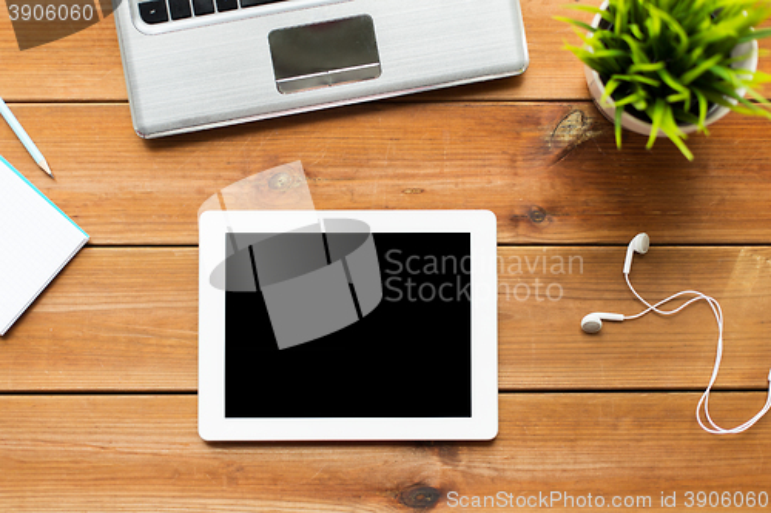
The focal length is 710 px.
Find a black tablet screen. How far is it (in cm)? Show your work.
Location: (367, 347)
Opposite edges: (225, 387), (469, 307)
Size in pixels = √((469 − 225)² + (387 − 307)²) = 257 px
Real size ≈ 20.8 cm
Distance from the camera = focal length × real size ÷ size in pixels = 710 × 20.8 ÷ 257 = 57.5 cm
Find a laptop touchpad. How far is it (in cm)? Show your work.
Location: (324, 54)
Opposite edges: (273, 62), (377, 45)
Size in pixels = √((377 − 273)² + (62 − 45)²) = 105 px
Real size ≈ 8.4 cm
Distance from the camera = focal length × real size ÷ size in pixels = 710 × 8.4 ÷ 105 = 56.8 cm
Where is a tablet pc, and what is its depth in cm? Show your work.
Location: (347, 325)
Opposite edges: (199, 328), (495, 322)
Size in pixels = √((495 − 199)² + (328 − 322)²) = 296 px
Real size ≈ 24.0 cm
Distance from the camera = focal length × real size ÷ size in pixels = 710 × 24.0 ÷ 296 = 57.6 cm
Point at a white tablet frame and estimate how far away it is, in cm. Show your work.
Location: (355, 424)
Opposite edges: (201, 335), (497, 331)
Size in pixels = √((497 − 201)² + (335 − 331)²) = 296 px
Real size ≈ 24.1 cm
Distance from the camera = focal length × real size ÷ size in pixels = 710 × 24.1 ÷ 296 = 57.8 cm
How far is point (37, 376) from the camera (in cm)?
59.7
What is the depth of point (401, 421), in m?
0.578
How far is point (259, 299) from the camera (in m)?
0.576
